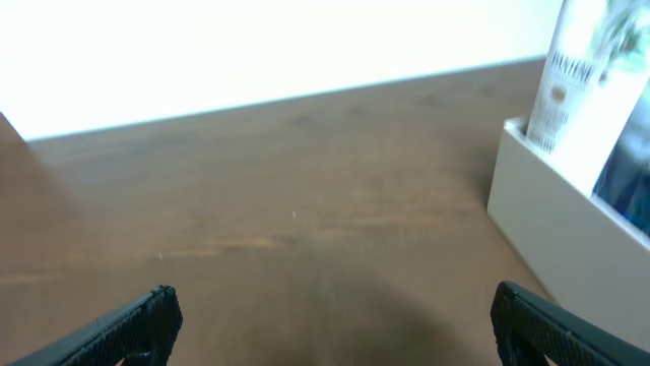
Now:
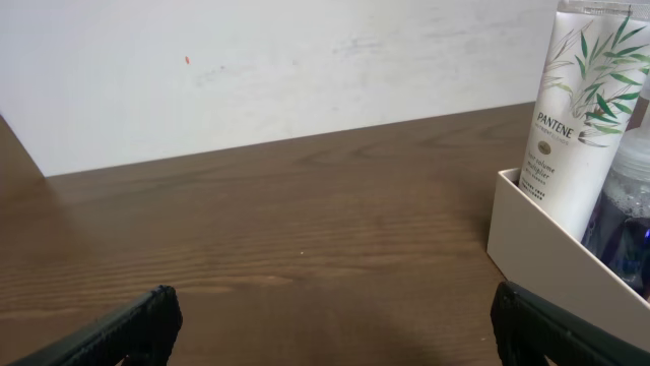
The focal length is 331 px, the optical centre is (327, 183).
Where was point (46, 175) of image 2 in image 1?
[26, 139]
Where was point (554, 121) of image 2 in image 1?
[570, 64]
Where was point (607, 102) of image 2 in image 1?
[637, 37]
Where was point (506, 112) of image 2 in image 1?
[510, 66]
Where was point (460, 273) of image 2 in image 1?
[458, 233]
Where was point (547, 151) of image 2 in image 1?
[562, 97]
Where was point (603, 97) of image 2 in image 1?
[633, 30]
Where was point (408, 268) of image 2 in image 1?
[405, 229]
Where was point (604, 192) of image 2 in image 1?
[619, 144]
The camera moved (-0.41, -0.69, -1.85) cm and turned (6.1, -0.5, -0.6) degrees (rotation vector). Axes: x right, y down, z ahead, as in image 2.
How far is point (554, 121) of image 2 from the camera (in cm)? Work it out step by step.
In image 1: (570, 64)
Lens distortion: small
Without the rotation = (570, 64) rotated by (-6.1, 0.5, 0.6) degrees = (568, 104)
Shift in y = 104 - 121 = -17 px
Pixels from centre = 104 - 183 = -79 px
Depth = (focal length * move down - pixels from centre * move ahead) / shift = (331 * (-0.69) - (-79) * (-1.85)) / (-17) = (-228.39 - 146.15) / (-17) = -374.54 / (-17) = 22.0 cm
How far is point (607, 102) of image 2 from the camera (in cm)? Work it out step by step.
In image 1: (637, 37)
Lens distortion: small
Without the rotation = (637, 37) rotated by (-6.1, 0.5, 0.6) degrees = (631, 79)
Shift in x = 631 - 607 = 24 px
Pixels from centre = 631 - 327 = 304 px
Depth = (focal length * move right - pixels from centre * move ahead) / shift = (331 * (-0.41) - 304 * (-1.85)) / 24 = (-135.71 - (-562.4)) / 24 = 426.69 / 24 = 17.8 cm
